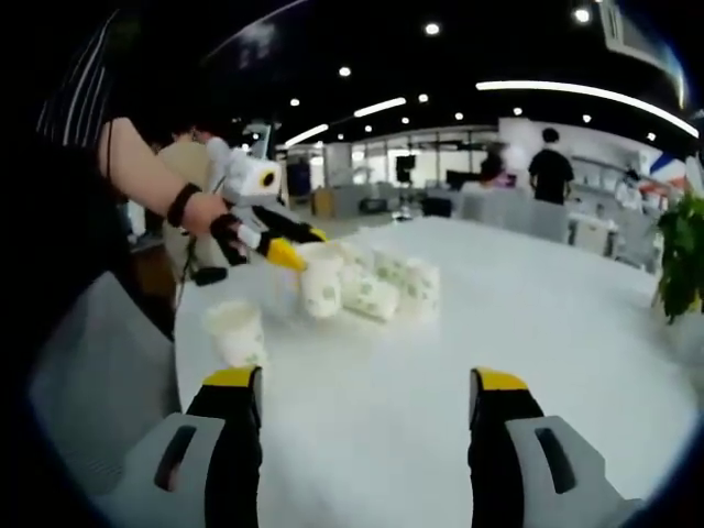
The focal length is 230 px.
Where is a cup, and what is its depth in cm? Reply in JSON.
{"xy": [321, 285], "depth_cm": 27.9}
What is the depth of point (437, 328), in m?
0.329
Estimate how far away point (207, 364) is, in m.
0.248
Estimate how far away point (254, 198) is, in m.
0.288
